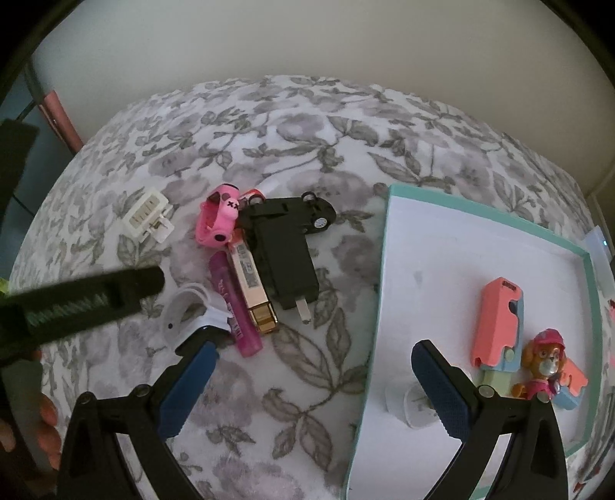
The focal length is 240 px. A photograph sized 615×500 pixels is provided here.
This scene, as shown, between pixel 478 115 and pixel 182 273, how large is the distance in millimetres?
531

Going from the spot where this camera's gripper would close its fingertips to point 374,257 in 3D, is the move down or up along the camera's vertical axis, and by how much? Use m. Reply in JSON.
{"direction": "up", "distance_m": 0.047}

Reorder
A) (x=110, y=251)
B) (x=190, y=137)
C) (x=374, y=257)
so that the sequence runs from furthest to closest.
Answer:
1. (x=190, y=137)
2. (x=110, y=251)
3. (x=374, y=257)

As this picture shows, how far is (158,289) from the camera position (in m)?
0.125

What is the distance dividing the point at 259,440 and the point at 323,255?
5.75 inches

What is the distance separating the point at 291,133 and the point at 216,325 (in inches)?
8.69

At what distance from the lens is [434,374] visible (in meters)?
0.081

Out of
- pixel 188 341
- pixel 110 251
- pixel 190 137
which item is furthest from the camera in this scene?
pixel 190 137

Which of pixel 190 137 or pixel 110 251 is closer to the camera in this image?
pixel 110 251

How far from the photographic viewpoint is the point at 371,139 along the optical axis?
232 mm

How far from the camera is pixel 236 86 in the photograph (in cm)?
33.8

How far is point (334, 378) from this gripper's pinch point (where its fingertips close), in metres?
0.042

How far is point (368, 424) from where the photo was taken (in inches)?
5.12

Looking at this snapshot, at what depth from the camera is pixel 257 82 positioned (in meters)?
0.333

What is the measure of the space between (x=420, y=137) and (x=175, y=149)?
1.083 feet

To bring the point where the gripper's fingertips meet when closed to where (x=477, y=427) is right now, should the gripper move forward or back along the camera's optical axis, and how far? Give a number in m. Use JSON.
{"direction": "back", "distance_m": 0.083}

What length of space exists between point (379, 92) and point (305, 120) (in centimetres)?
16.9

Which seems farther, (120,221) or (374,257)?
(120,221)

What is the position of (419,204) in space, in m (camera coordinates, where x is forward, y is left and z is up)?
(0.178, -0.090, 0.055)

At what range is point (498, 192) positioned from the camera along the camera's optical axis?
7.84 inches

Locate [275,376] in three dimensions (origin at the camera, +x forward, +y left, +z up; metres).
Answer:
(0.148, 0.024, -0.072)

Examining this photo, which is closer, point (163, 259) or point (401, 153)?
point (163, 259)

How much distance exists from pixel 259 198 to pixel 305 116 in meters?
0.154

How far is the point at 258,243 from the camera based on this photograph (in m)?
0.146

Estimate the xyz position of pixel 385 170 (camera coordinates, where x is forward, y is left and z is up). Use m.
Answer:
(0.215, -0.074, 0.101)

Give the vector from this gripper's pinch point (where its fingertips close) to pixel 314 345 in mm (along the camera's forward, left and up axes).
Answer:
(27, -1, -14)

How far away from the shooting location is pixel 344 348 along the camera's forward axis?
0.506ft
